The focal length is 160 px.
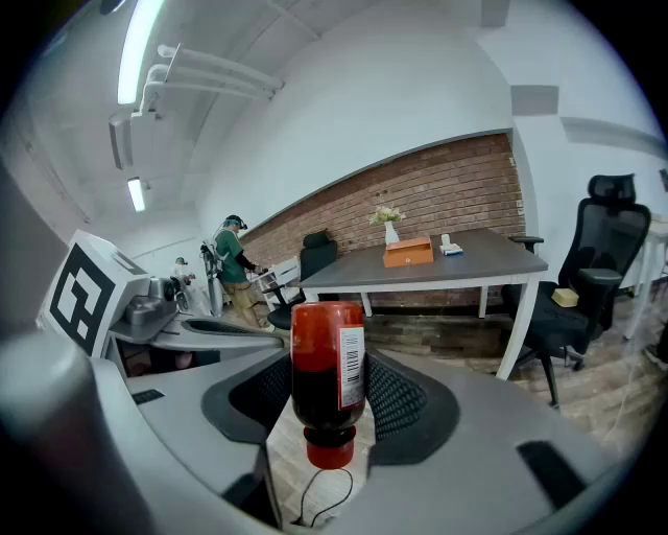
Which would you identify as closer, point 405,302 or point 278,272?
point 405,302

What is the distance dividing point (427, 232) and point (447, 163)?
547 millimetres

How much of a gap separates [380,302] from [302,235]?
45.58 inches

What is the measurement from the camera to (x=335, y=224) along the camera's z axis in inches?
60.82

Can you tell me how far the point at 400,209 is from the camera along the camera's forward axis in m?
1.186

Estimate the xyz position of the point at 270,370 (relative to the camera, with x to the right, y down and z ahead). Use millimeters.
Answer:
(-35, 57, 77)

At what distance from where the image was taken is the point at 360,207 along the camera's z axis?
1353 mm

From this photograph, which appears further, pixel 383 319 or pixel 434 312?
pixel 383 319

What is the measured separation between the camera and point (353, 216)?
1.420 meters

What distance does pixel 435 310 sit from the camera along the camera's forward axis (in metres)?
1.259

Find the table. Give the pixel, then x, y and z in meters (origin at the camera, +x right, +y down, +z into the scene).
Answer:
(459, 269), at (0.466, -0.002, 0.490)

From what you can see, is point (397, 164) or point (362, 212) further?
point (362, 212)

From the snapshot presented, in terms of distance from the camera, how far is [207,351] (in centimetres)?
8.6

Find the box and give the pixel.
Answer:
(408, 253)

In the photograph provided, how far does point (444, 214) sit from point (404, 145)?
0.582m

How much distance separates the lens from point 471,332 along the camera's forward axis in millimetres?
922

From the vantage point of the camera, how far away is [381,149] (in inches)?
38.12

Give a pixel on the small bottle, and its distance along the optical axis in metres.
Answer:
(326,359), 0.084 metres

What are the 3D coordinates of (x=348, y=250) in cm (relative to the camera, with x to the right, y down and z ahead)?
(15.0, -19.4, 157.7)

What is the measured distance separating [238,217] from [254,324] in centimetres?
131.6
